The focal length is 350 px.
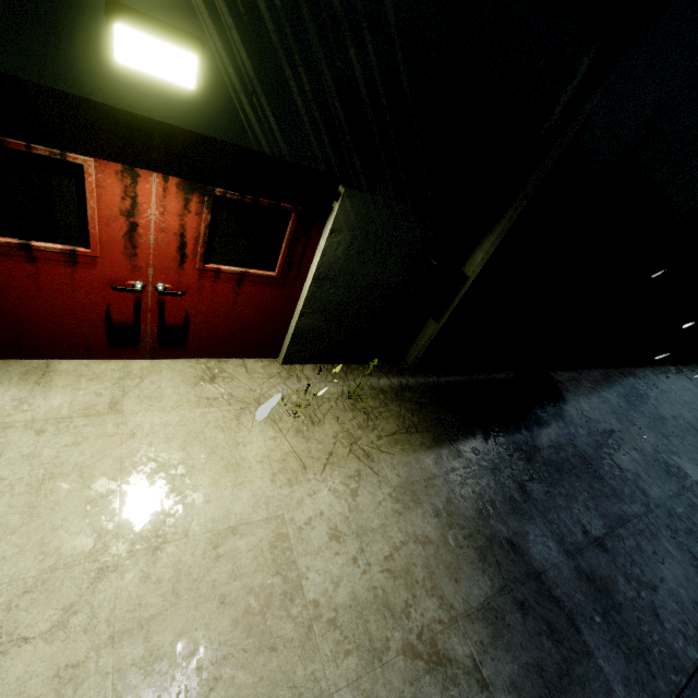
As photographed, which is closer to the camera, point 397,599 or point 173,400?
point 397,599

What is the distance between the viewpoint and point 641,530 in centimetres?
479

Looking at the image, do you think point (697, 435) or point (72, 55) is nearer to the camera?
point (72, 55)

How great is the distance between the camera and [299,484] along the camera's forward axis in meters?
3.40

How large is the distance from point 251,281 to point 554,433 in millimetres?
5304

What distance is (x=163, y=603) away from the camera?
2395 millimetres

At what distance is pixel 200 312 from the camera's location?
3.64 metres

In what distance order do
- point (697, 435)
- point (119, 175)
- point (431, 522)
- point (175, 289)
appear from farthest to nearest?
point (697, 435) > point (431, 522) > point (175, 289) > point (119, 175)

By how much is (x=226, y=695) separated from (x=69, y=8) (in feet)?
13.4

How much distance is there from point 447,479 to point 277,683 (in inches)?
101

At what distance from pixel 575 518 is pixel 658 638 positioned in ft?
4.04

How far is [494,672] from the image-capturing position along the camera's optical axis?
2.84m

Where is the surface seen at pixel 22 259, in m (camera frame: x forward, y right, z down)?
(2.71, -2.53, -0.70)

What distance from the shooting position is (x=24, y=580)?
7.30 feet

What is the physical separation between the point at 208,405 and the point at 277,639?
7.00 ft

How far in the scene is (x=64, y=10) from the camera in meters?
1.87

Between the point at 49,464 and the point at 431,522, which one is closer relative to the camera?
the point at 49,464

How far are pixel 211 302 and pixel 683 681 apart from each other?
5985mm

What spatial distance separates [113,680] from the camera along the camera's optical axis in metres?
2.06

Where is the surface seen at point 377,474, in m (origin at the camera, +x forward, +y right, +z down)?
(3.83, 0.32, 1.38)

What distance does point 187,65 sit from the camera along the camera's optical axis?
2068mm

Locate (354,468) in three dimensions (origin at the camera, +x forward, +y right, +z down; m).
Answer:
(3.79, 0.07, 1.30)

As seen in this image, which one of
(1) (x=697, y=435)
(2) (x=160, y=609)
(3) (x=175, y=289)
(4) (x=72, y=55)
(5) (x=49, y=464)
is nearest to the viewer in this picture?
(4) (x=72, y=55)
